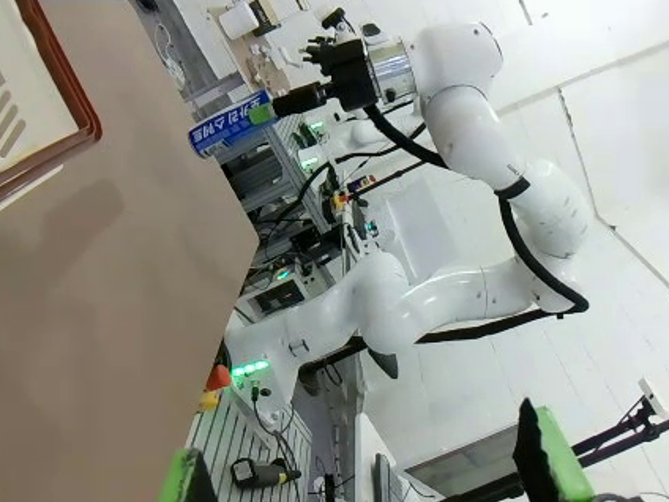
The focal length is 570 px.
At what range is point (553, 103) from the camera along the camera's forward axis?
4290mm

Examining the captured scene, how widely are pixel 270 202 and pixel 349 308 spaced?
1944 millimetres

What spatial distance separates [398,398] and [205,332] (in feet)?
11.521

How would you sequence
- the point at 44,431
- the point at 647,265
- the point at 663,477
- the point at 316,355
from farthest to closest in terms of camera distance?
the point at 647,265, the point at 663,477, the point at 316,355, the point at 44,431

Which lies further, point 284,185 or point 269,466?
point 284,185

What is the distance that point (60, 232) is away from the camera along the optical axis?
588 millimetres

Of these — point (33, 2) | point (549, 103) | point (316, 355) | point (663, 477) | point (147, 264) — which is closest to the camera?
point (33, 2)

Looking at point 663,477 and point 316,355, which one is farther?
point 663,477

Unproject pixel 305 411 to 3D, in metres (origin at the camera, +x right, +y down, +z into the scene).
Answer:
(-0.182, 0.987, 3.447)

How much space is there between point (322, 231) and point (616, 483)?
6.361 ft

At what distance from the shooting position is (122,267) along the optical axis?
68.3 centimetres

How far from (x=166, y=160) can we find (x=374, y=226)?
2354 millimetres

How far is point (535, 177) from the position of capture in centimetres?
76.8

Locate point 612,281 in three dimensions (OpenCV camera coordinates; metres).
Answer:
(2.036, 0.204, 3.860)

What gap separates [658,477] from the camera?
2295 millimetres

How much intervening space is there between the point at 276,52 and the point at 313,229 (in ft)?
4.254

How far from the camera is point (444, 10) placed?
4073mm

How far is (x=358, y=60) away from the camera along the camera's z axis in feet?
2.424

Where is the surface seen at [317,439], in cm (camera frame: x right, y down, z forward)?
(-10.2, 114.9, 337.5)

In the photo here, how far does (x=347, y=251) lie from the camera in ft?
9.619

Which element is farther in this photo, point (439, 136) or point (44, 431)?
point (439, 136)

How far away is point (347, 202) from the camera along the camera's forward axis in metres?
3.202

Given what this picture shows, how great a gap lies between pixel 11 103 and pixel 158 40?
369.0 cm
